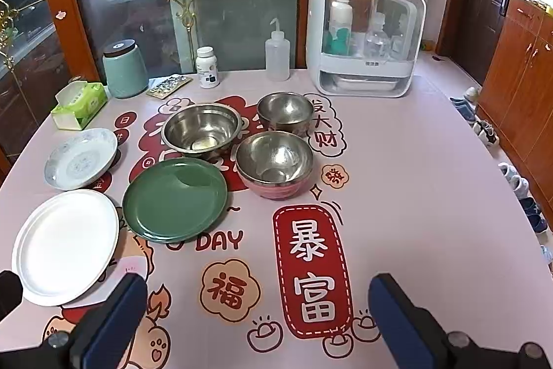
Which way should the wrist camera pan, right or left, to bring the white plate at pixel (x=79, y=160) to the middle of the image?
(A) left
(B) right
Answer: (A) left
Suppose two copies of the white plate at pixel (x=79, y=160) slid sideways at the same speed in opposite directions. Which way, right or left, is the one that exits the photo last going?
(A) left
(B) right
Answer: (B) right
